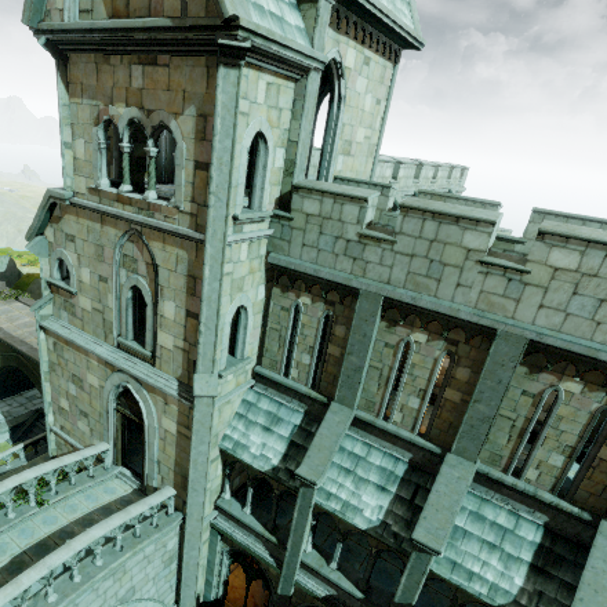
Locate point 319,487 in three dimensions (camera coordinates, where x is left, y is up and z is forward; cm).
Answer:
(-42, -520, 1208)

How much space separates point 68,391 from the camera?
1498 centimetres

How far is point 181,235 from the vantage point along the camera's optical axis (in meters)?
10.9

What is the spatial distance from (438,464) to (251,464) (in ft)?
17.1

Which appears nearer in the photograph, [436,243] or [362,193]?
[436,243]

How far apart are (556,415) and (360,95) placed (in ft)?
35.4

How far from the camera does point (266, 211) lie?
11.8 metres

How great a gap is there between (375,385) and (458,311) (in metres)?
3.01

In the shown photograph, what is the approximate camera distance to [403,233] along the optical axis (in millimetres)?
10685

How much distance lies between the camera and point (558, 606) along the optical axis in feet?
32.1

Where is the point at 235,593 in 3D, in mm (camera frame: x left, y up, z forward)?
(2790, -11908, 16790)

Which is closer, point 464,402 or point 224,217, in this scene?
point 224,217

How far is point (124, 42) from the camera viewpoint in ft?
33.4

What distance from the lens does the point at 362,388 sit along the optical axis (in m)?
12.2

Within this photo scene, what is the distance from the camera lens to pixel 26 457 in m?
20.4

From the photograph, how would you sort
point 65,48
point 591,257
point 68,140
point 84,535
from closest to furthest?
point 591,257
point 84,535
point 65,48
point 68,140

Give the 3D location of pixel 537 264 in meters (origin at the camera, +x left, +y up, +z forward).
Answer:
(-4.57, 0.71, 9.55)

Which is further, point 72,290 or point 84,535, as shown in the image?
point 72,290

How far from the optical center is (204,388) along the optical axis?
11.3 metres

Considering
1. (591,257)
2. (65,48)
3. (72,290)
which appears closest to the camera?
(591,257)

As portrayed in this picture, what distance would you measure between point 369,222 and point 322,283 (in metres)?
1.95

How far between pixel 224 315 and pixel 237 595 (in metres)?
12.7

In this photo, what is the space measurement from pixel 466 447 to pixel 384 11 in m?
11.6
